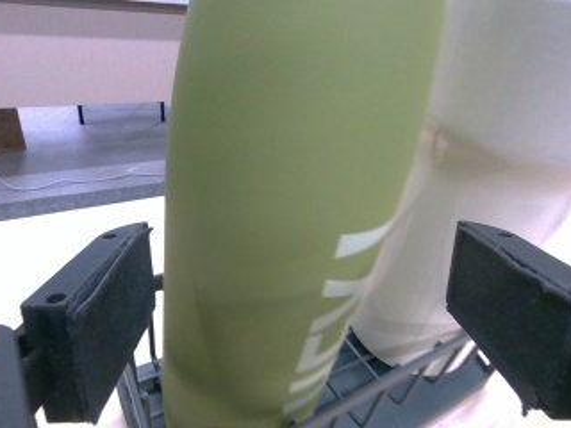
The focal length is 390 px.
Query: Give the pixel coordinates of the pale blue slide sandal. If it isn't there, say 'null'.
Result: null
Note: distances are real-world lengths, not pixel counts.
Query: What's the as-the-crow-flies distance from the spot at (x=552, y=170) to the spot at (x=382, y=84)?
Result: 98 millimetres
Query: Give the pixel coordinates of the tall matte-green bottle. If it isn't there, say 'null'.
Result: (x=295, y=204)
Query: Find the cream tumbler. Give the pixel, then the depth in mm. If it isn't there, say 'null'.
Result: (x=520, y=134), 139 millimetres
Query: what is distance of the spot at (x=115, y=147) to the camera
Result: 1854 millimetres
